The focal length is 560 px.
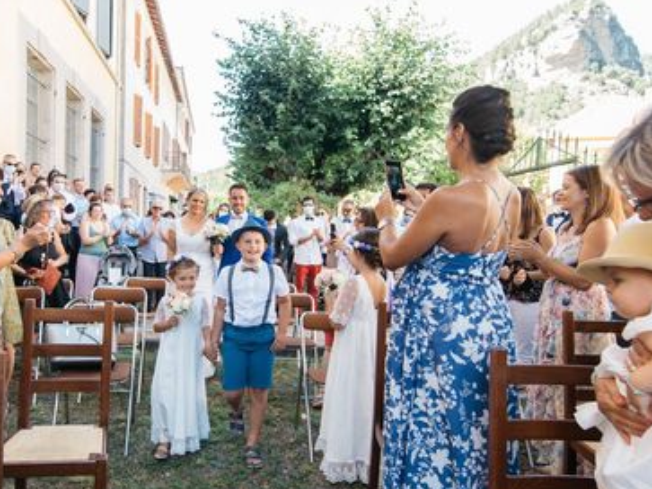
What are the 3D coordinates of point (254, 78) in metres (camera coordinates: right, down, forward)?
(-2.01, -4.53, 15.26)

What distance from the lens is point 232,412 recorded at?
4514mm

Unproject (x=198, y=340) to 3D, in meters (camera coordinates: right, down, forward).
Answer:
(-0.99, 0.74, 4.22)

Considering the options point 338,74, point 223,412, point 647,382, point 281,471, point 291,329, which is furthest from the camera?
point 338,74

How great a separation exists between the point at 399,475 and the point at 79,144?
1174 cm

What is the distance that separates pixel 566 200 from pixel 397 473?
2.45 metres

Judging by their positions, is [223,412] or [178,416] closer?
[178,416]

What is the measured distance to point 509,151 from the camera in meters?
2.44

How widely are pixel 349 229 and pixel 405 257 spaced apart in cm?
872

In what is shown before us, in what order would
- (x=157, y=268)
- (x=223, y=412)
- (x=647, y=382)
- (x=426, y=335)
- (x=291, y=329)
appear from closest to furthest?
1. (x=647, y=382)
2. (x=426, y=335)
3. (x=223, y=412)
4. (x=291, y=329)
5. (x=157, y=268)

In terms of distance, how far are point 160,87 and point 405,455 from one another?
24.0 m

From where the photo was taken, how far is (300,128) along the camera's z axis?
1512 cm

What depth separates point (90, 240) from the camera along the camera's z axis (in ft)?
23.7

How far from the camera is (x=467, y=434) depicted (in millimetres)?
2395

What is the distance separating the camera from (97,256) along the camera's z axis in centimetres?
739

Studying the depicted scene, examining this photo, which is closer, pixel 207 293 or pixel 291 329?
pixel 207 293

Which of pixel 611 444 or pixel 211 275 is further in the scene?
pixel 211 275

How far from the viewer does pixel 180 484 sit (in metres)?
3.59

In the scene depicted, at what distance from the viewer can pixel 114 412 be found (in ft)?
15.9

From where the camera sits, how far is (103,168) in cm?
1406

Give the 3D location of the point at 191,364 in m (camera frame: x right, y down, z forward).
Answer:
(-1.01, 0.89, 4.08)

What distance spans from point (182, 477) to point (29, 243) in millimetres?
1915

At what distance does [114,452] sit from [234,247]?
1.82 m
